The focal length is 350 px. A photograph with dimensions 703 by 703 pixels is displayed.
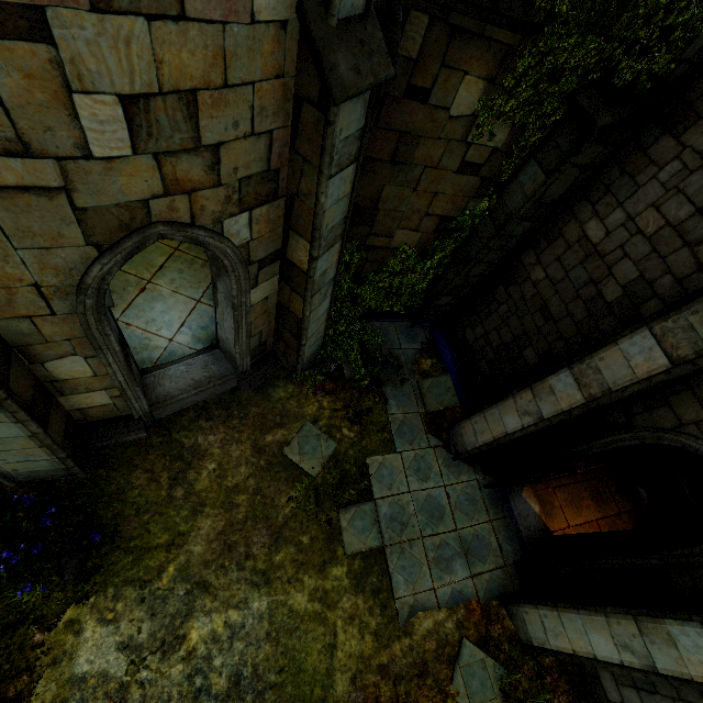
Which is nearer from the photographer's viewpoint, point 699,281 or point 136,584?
point 699,281

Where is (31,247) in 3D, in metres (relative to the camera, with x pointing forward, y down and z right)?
(3.13, -0.92, -2.85)

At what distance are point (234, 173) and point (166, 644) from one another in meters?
6.25

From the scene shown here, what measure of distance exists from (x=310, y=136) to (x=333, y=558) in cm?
638

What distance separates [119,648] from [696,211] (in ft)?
31.5

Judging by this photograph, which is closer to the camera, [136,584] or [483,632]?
[136,584]

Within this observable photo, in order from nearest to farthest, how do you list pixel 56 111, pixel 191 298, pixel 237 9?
pixel 56 111, pixel 237 9, pixel 191 298

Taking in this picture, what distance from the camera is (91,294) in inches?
145

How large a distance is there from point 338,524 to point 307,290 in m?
4.27

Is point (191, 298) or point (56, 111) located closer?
point (56, 111)

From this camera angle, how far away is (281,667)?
17.1 ft

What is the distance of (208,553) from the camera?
18.7 ft

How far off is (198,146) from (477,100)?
4.33 metres

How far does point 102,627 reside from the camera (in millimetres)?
4812

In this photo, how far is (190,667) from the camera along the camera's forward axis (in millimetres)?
4906

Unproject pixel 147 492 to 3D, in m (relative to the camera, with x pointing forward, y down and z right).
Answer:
(5.86, 2.35, -3.40)

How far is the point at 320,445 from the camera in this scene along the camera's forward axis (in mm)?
6805

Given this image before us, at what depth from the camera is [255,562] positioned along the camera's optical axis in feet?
19.1

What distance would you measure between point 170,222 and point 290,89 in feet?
5.83

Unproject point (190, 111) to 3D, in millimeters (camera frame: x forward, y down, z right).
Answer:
(2924, -1996, -1339)

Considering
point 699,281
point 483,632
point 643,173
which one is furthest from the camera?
point 483,632

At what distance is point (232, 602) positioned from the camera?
5473 mm

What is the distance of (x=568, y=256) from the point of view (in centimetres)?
613
